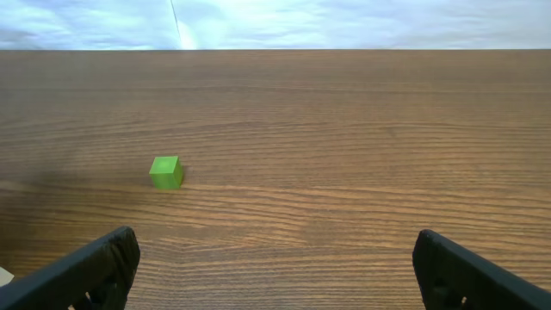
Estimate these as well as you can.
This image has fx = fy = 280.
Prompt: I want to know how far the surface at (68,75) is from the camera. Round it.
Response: 0.53 m.

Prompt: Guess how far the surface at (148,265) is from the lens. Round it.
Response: 0.25 m.

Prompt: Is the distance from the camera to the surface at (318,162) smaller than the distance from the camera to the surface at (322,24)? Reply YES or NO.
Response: YES.

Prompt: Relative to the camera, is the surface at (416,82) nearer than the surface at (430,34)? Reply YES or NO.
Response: YES.

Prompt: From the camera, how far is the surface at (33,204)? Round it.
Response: 0.30 m.

